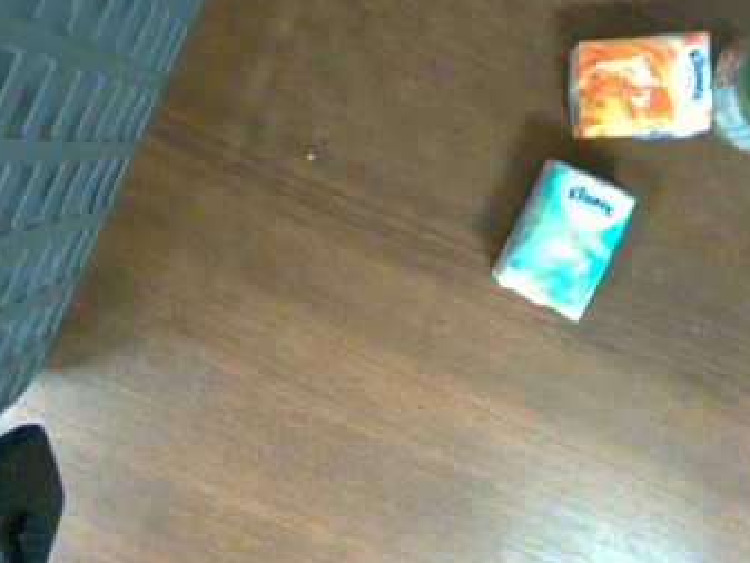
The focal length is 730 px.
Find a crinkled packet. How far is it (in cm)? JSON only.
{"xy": [568, 230], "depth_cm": 39.0}
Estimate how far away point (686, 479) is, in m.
0.43
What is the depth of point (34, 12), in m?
0.21
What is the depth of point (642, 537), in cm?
43.0
